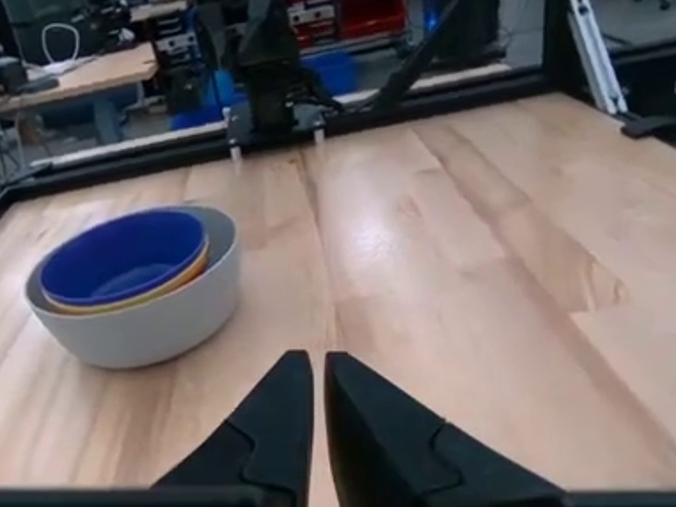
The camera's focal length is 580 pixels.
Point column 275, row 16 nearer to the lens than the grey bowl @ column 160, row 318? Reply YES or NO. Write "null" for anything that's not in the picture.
NO

